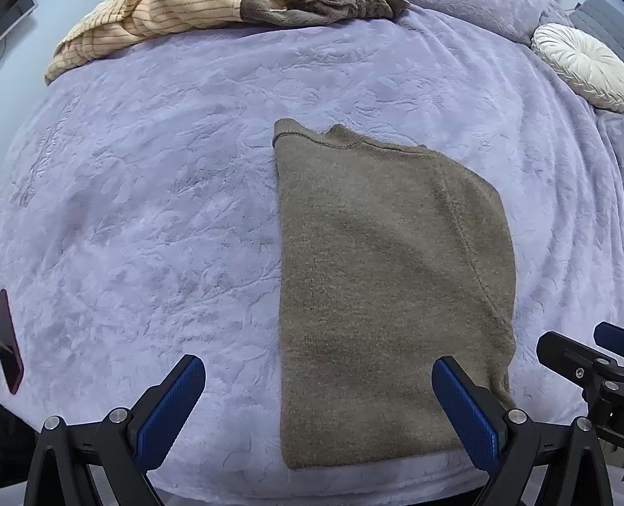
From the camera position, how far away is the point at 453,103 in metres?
0.32

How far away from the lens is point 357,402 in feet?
0.58

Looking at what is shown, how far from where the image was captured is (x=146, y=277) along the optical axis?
237 mm

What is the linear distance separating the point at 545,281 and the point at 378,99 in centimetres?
31.1

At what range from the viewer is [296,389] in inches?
7.04

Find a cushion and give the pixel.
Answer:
(582, 65)

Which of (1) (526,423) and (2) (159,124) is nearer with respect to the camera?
(1) (526,423)

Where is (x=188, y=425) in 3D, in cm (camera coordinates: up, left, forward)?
(-15.0, 11.1, 19.1)

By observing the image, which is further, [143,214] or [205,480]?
[143,214]

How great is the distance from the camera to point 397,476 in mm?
178

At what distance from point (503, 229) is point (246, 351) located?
266 mm

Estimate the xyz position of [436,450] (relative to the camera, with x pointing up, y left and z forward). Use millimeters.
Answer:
(-160, -103, 166)

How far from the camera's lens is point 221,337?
22.4cm

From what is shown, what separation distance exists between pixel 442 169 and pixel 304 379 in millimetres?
227

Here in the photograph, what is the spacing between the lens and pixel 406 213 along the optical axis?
0.734 feet

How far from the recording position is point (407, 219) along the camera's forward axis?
222mm

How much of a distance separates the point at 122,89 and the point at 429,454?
63.4cm

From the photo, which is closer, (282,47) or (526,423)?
(526,423)
